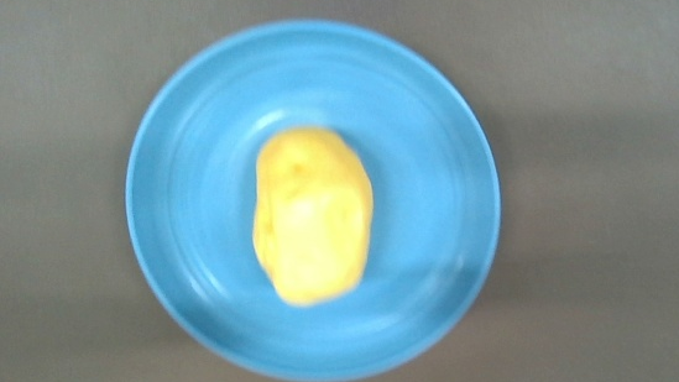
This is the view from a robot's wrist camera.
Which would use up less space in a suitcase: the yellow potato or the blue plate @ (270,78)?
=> the yellow potato
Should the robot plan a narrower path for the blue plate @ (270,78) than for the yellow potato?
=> no
